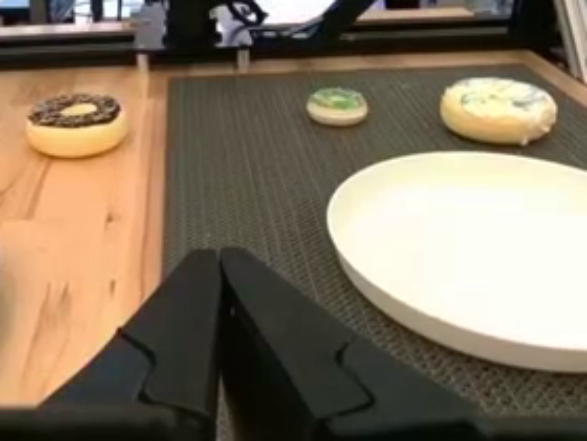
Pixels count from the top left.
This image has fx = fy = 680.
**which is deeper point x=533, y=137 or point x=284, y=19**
point x=284, y=19

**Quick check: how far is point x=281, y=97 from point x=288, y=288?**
about 55.9 cm

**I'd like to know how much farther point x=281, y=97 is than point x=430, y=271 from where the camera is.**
about 24.2 cm

